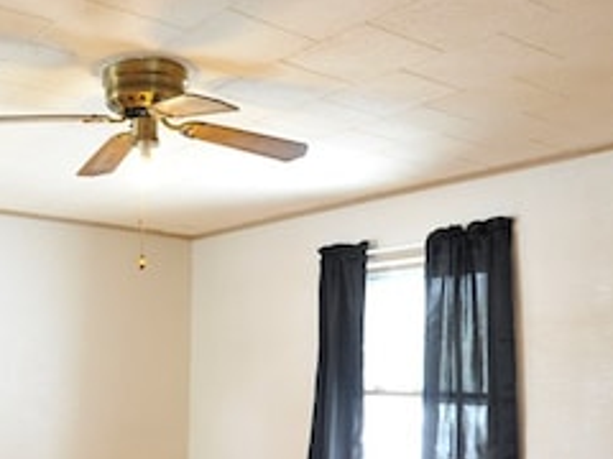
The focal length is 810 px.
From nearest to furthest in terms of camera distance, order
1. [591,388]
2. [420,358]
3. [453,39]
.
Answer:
[453,39], [591,388], [420,358]

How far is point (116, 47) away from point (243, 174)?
1.56 meters

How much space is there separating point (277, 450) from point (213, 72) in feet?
9.19

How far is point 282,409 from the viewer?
15.7 ft

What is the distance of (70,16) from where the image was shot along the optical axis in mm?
2161

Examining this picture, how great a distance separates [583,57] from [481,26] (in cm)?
42

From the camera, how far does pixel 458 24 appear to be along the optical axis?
7.82ft

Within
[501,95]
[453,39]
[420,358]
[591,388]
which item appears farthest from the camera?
[420,358]

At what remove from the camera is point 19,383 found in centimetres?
454

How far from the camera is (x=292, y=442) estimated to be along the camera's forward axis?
185 inches

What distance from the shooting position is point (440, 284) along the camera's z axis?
13.3 ft

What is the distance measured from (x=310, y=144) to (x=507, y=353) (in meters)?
1.27

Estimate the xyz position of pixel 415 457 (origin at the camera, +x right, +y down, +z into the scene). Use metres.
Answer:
(0.54, 1.16, 4.22)

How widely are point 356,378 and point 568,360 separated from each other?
1.09 m

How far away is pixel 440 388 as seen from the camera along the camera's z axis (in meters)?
3.94

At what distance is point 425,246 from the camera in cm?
419

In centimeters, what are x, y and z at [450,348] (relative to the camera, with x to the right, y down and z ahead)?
(64, 56, 394)

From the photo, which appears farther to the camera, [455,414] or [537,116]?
[455,414]

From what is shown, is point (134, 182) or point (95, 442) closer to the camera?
point (134, 182)

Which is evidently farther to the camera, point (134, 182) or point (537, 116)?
point (134, 182)

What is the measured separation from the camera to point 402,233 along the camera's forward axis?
436cm

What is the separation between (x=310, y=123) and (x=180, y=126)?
766 millimetres

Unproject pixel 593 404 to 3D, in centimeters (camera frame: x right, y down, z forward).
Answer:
(113, 73, 356)
